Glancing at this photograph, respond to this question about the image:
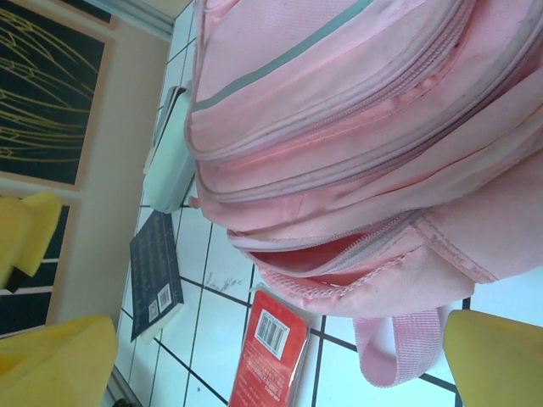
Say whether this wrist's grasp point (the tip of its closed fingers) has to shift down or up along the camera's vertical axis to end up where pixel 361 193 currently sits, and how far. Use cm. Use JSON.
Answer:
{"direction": "up", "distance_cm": 4.1}

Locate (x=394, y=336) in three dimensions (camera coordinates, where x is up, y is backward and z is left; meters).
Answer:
(-0.070, -0.180, -0.067)

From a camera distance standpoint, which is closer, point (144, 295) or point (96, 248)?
point (144, 295)

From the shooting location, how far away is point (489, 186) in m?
0.123

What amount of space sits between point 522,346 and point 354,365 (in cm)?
17.7

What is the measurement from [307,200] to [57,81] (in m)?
0.677

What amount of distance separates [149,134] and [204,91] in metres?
0.503

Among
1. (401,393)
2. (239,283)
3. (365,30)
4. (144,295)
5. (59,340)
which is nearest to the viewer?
(59,340)

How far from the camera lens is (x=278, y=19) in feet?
0.773

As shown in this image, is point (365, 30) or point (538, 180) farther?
point (365, 30)

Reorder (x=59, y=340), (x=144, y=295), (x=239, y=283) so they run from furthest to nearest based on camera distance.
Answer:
1. (x=144, y=295)
2. (x=239, y=283)
3. (x=59, y=340)

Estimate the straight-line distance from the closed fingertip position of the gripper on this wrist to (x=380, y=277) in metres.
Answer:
0.078

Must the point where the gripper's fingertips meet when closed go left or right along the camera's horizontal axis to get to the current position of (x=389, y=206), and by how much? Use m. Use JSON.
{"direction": "right", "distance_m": 0.048}

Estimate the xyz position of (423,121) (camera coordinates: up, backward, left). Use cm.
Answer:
(3.6, -13.9, -6.4)

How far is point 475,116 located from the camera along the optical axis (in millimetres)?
123

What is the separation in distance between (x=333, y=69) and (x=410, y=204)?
0.087 m

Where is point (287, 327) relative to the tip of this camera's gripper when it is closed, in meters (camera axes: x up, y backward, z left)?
(-0.063, -0.178, -0.011)

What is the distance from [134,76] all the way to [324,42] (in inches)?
26.05

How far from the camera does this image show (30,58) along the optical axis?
24.41 inches

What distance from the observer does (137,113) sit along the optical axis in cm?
72.9

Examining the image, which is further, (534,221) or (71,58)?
(71,58)

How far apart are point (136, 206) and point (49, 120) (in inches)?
8.98

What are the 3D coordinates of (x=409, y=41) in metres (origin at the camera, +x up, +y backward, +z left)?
(0.069, -0.139, -0.058)

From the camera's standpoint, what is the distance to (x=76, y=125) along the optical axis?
0.664m

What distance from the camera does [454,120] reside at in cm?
13.1

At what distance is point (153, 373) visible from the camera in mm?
479

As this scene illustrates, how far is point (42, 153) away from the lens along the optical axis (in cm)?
63.0
